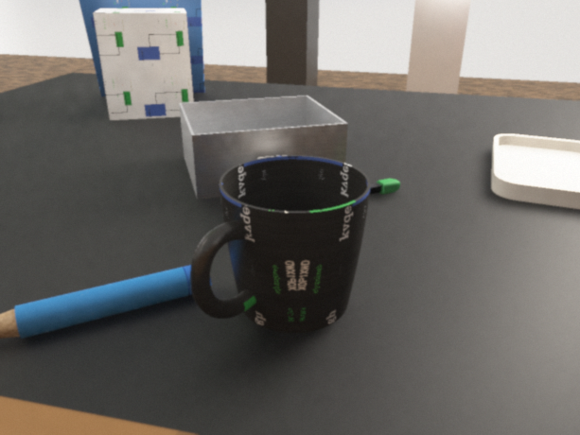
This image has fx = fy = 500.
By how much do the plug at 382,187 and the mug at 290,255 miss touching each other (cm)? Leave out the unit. 13.7
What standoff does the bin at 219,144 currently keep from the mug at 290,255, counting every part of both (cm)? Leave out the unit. 12.8
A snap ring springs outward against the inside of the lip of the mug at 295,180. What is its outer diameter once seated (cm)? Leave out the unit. 8.2
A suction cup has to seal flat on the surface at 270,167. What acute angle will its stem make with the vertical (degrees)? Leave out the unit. 88
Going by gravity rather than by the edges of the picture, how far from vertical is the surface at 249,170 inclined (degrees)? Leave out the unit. 2
